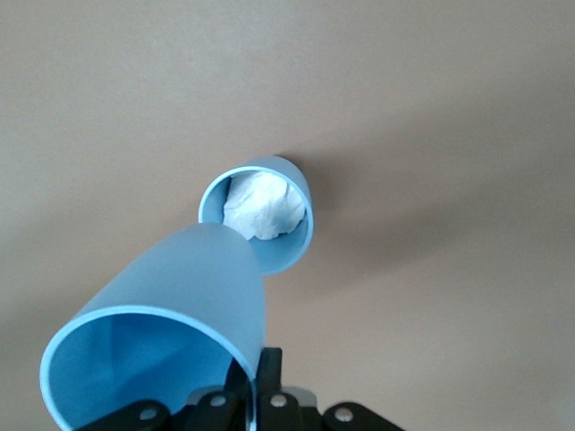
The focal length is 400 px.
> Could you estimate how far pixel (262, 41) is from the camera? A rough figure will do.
33 cm
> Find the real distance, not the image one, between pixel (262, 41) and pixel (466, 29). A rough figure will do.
16 cm
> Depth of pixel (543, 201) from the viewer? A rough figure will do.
35 cm
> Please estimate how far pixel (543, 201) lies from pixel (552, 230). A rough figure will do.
3 cm
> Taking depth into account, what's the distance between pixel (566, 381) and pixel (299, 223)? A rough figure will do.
34 cm
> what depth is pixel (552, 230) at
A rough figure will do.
36 cm
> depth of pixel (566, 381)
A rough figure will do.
41 cm
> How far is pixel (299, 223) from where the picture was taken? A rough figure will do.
33 cm
